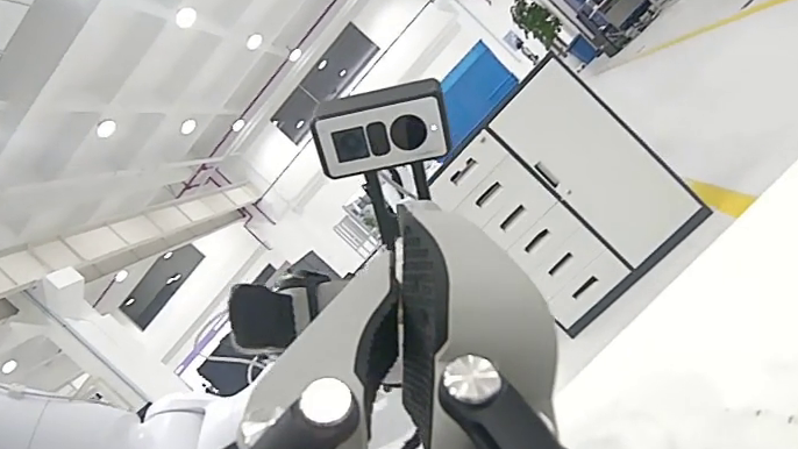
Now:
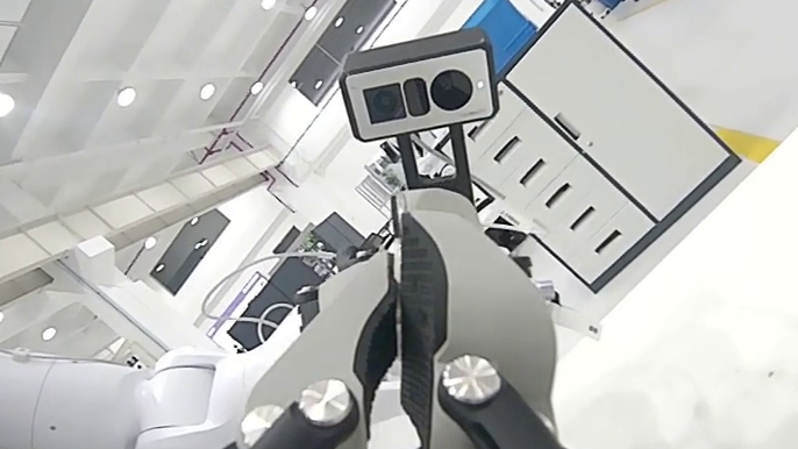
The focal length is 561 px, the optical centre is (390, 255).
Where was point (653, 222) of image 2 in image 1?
[628, 269]
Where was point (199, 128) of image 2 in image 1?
[178, 162]
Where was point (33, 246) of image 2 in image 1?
[0, 275]
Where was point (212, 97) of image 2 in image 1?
[193, 132]
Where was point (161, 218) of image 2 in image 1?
[134, 251]
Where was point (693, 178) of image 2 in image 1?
[667, 228]
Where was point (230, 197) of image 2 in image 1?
[206, 232]
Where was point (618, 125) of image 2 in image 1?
[593, 174]
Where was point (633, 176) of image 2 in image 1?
[609, 224]
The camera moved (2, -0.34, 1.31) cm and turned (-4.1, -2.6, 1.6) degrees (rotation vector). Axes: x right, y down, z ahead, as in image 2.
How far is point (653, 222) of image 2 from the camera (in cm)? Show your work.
In image 1: (628, 269)
Lens distortion: small
Without the rotation = (628, 269) rotated by (4.1, 2.6, -1.6) degrees = (659, 222)
Disparity in x = 659 - 653 = 6 px, too small to triangulate
Estimated depth ≈ 197.6 cm
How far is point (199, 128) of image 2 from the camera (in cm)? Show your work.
In image 1: (178, 162)
Lens distortion: small
Without the rotation = (178, 162) rotated by (4.1, 2.6, -1.6) degrees = (201, 128)
Disparity in x = 201 - 199 = 2 px, too small to triangulate
Estimated depth ≈ 616.1 cm
